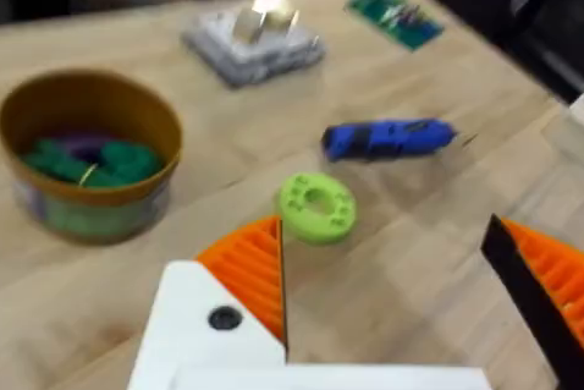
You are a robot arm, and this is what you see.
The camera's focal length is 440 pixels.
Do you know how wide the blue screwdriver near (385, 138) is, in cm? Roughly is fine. 5 cm
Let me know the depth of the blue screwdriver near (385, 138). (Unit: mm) 567 mm
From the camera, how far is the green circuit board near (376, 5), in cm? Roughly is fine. 88 cm
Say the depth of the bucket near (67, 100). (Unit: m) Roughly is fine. 0.40 m
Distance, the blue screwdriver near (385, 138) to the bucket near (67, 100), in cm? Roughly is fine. 37 cm
